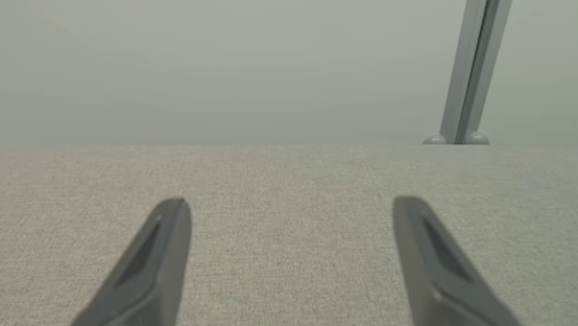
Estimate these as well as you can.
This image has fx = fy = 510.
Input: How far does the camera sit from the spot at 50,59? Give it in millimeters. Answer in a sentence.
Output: From where the picture was taken, the spot at 50,59 is about 717 mm away.
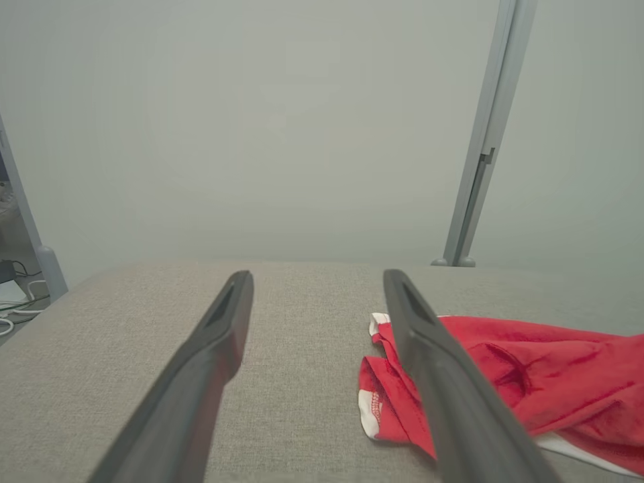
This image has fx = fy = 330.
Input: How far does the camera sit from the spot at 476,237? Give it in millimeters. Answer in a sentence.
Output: From where the picture was taken, the spot at 476,237 is about 788 mm away.
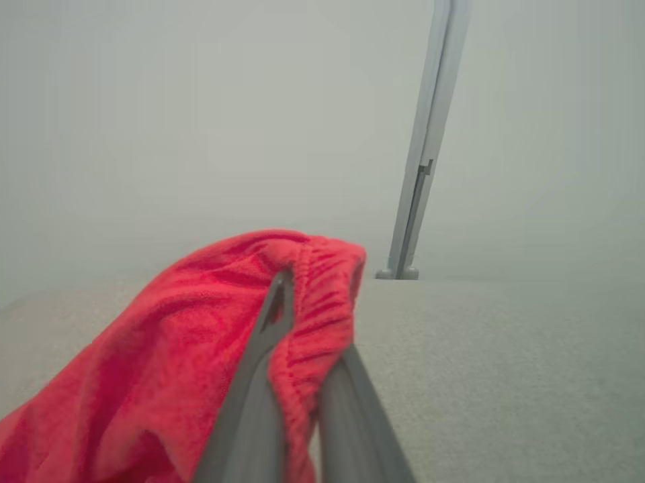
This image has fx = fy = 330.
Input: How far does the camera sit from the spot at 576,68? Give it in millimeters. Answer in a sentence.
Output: From where the picture was taken, the spot at 576,68 is about 685 mm away.
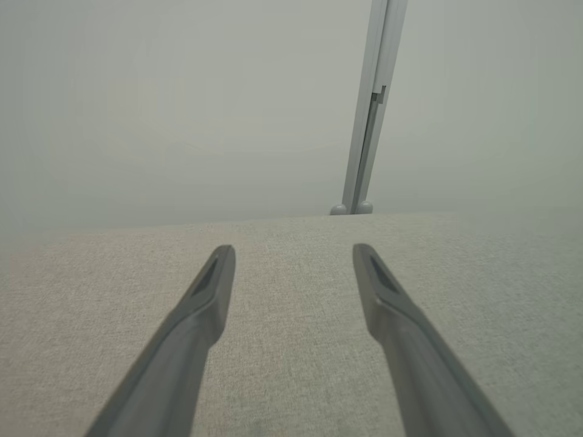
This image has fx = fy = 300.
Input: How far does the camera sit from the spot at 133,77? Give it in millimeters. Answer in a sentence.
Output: From where the picture was taken, the spot at 133,77 is about 518 mm away.
